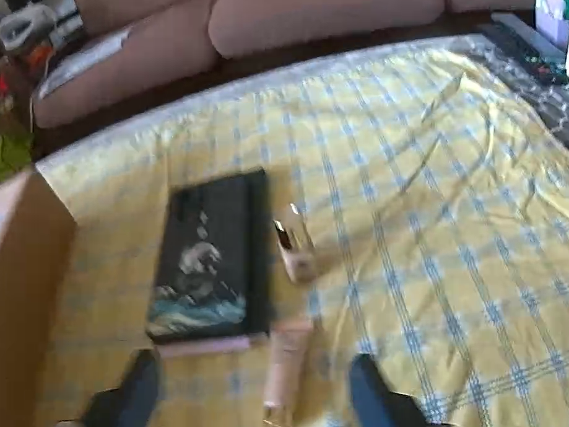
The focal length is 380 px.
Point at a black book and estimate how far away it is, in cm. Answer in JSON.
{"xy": [212, 271], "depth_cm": 27.1}
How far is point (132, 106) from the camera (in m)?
0.975
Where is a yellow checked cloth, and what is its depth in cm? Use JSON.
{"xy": [501, 296], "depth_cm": 20.7}
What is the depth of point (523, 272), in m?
0.210
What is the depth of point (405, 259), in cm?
24.9
